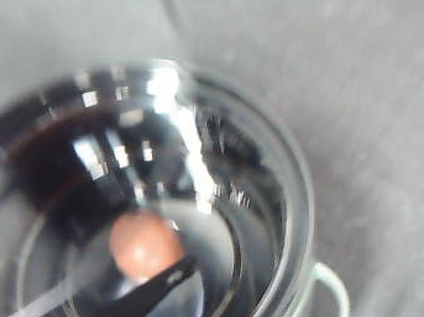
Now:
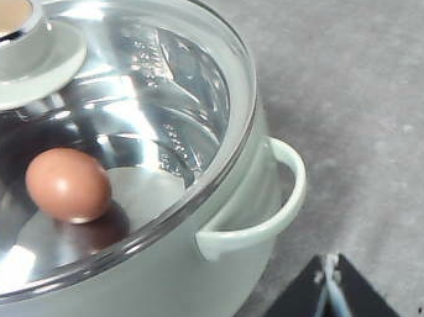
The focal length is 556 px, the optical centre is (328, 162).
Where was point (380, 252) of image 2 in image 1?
out of view
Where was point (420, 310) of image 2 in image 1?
out of view
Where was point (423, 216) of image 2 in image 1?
out of view
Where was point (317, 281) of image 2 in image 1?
on the gripper
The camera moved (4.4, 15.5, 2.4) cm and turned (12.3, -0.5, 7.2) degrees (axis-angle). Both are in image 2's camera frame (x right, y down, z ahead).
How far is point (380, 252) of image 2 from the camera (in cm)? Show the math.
Match in image 1: out of view, so can't triangulate
Depth by eye ≈ 39.9 cm
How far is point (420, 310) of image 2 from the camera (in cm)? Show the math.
Match in image 1: out of view, so can't triangulate
Depth by eye ≈ 37.0 cm
